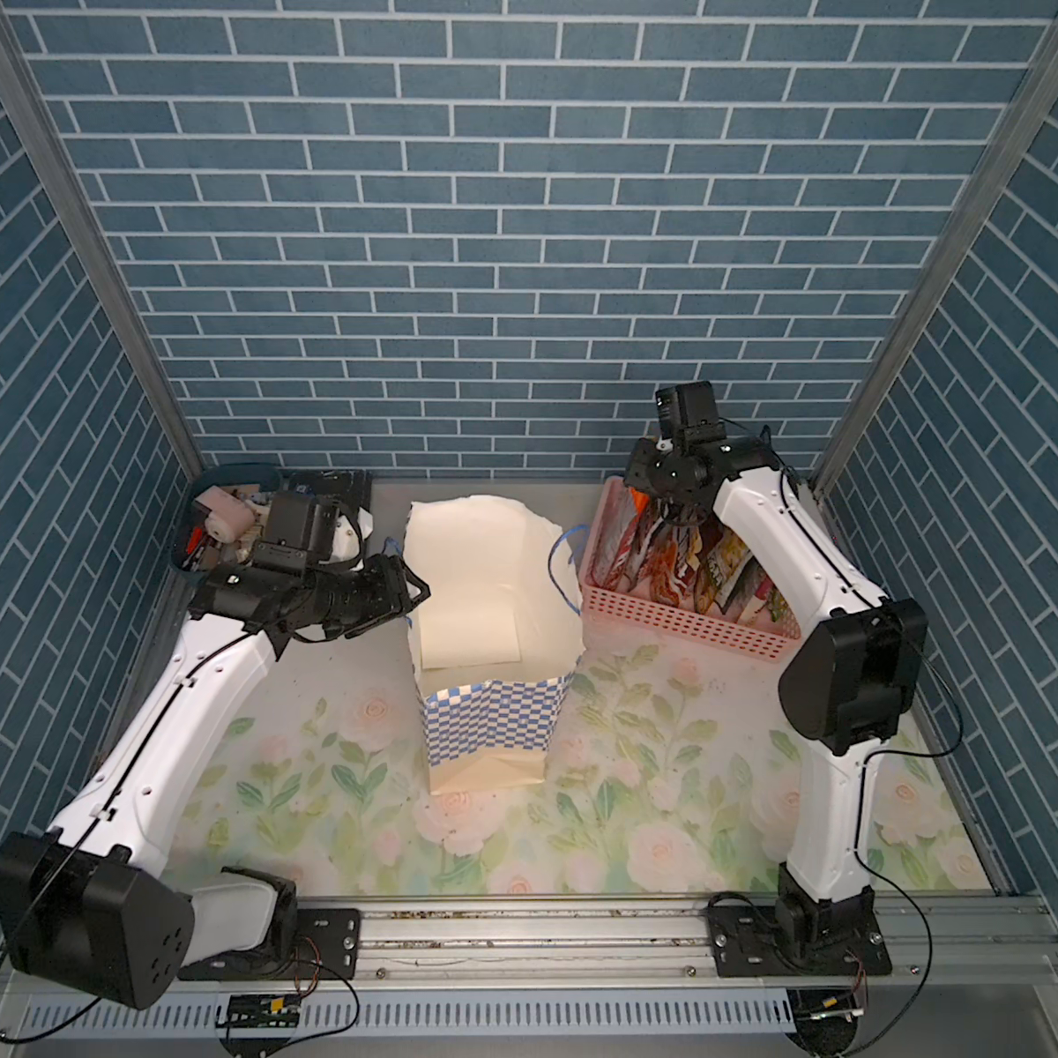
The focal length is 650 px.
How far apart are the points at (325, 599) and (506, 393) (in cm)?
61.3
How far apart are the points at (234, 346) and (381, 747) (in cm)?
67.2
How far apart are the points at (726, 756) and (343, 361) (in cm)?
84.6
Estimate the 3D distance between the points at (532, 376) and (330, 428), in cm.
38.0
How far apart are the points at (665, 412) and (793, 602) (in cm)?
27.2
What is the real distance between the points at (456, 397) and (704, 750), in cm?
68.9
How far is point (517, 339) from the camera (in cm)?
104.6
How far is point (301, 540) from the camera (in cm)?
58.3
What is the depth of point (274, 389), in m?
1.116
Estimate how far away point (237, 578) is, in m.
0.537
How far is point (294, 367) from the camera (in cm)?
107.7
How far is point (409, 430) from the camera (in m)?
1.190
